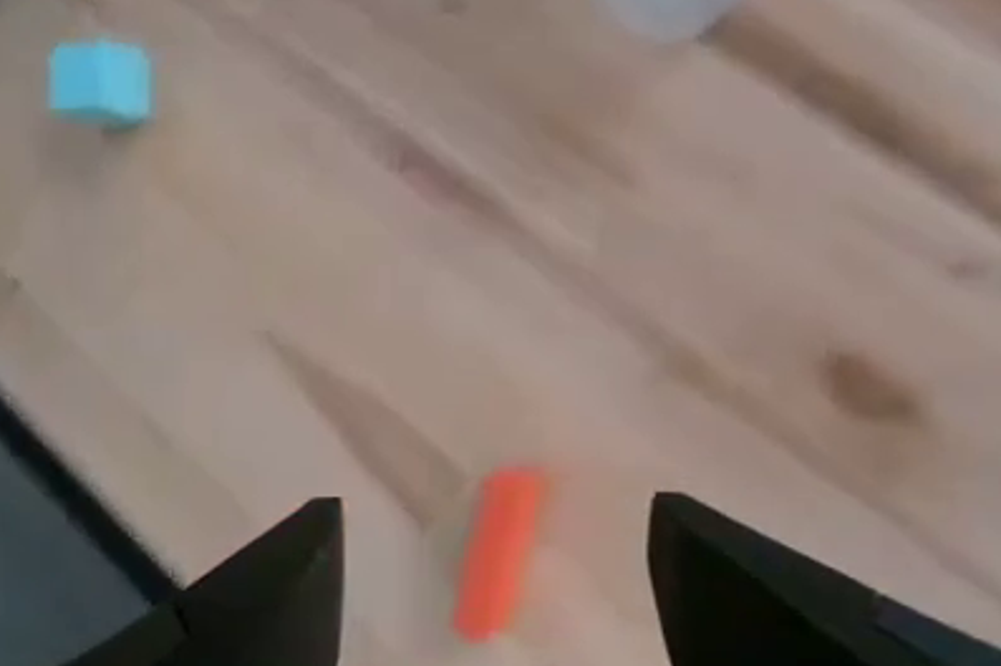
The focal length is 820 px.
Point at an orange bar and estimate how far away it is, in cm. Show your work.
Location: (518, 485)
Edge pixels: (480, 639), (519, 466)
Span in pixels = sqrt((519 - 480)^2 + (639 - 466)^2) = 177 px
Physical span ≈ 6.6 cm
Depth = focal length * physical span / span in pixels = 820 * 6.6 / 177 = 30.6 cm
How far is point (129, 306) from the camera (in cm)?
39.5
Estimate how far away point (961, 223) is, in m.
0.268
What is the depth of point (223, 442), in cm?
37.7
